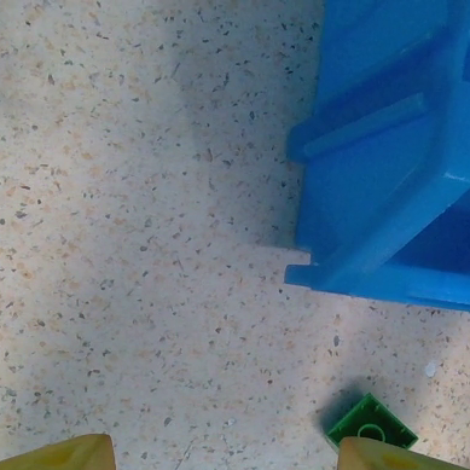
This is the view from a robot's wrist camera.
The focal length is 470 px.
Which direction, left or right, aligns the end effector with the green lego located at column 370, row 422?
The lateral correction needed for the green lego located at column 370, row 422 is to the right.
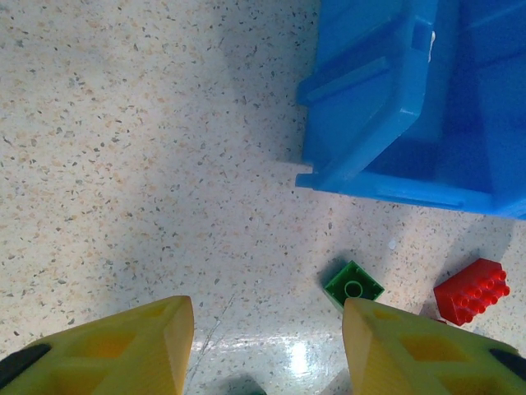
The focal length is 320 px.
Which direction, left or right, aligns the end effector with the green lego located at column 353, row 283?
The lateral correction needed for the green lego located at column 353, row 283 is to the right.
